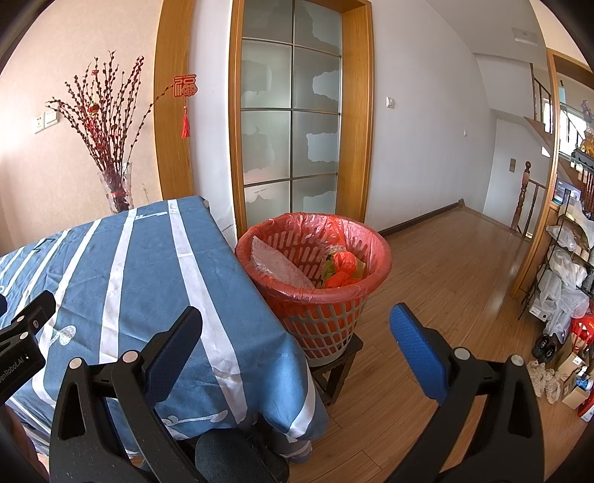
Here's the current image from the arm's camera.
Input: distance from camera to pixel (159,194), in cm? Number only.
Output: 93.4
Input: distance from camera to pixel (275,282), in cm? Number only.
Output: 31.6
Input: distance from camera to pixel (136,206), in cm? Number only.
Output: 89.1
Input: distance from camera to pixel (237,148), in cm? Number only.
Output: 103.7
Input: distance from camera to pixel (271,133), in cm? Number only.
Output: 140.2
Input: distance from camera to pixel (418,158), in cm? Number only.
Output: 192.5
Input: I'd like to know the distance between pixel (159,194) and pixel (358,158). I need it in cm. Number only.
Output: 134.9
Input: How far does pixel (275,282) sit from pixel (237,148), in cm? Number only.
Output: 92.4
